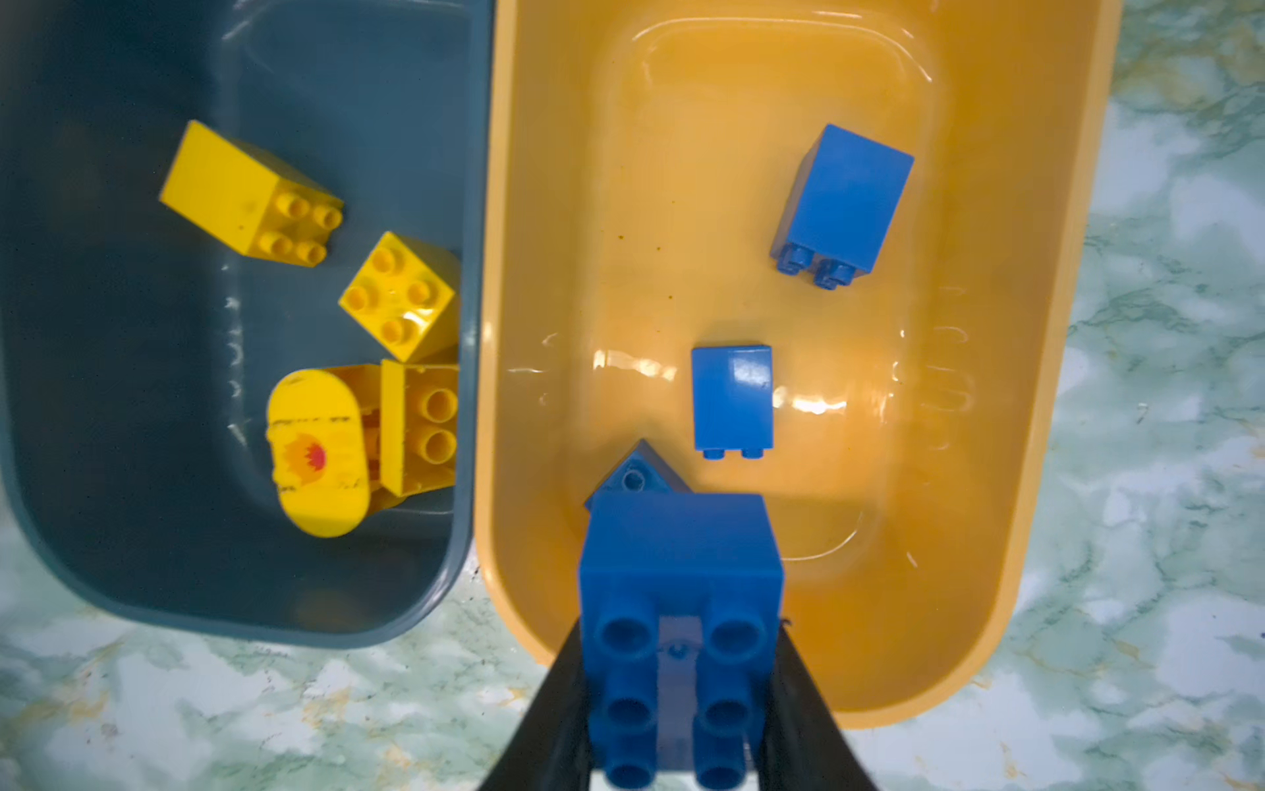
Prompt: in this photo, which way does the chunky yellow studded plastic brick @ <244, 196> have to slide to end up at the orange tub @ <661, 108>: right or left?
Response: right

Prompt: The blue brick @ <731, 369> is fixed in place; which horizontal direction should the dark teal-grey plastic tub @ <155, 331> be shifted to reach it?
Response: right

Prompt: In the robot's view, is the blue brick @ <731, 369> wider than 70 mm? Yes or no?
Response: No.

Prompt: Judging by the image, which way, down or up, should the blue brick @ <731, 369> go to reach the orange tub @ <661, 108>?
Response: up

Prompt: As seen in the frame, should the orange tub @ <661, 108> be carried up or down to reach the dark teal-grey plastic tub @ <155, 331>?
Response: down

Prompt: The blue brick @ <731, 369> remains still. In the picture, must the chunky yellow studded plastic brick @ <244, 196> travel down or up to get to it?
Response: down

